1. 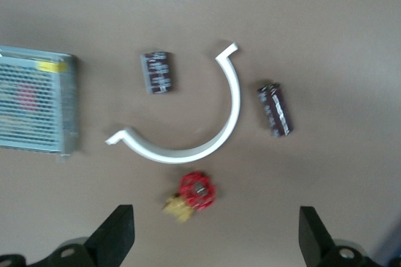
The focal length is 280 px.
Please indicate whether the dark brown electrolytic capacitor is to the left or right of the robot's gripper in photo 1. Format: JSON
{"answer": "right"}
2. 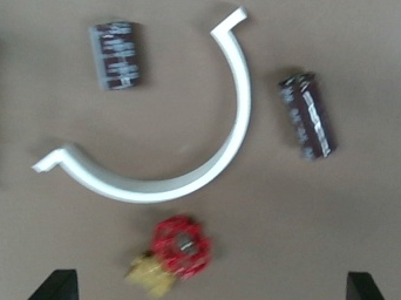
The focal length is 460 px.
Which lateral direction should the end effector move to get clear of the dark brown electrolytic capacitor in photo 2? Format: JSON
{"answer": "left"}
